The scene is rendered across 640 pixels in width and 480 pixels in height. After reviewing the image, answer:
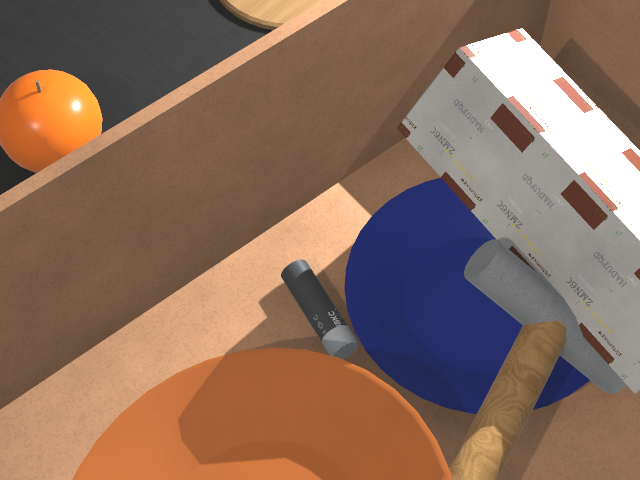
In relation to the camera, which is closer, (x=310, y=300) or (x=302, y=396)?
(x=302, y=396)

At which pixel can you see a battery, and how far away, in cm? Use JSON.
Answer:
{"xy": [319, 309], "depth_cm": 73.9}

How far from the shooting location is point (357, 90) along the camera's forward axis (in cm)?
74.5

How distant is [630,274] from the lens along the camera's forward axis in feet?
2.137

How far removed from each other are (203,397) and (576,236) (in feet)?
0.729

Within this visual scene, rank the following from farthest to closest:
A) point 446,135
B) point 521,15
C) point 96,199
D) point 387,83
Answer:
point 521,15
point 387,83
point 446,135
point 96,199

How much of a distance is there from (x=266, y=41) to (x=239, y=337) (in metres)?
0.189

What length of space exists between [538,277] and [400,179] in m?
0.164

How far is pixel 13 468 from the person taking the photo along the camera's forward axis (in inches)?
27.72

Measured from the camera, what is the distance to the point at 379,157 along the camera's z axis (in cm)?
82.2

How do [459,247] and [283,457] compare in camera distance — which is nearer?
[283,457]

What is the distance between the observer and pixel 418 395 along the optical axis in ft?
2.313

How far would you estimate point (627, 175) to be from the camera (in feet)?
2.228

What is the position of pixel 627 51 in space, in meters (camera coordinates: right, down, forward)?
(0.197, -0.121, 0.800)

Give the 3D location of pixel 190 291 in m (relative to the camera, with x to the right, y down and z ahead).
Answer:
(-0.080, 0.032, 0.767)

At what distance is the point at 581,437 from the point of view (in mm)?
715

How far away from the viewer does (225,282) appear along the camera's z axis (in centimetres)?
77.0

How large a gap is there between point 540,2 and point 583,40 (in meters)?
0.038
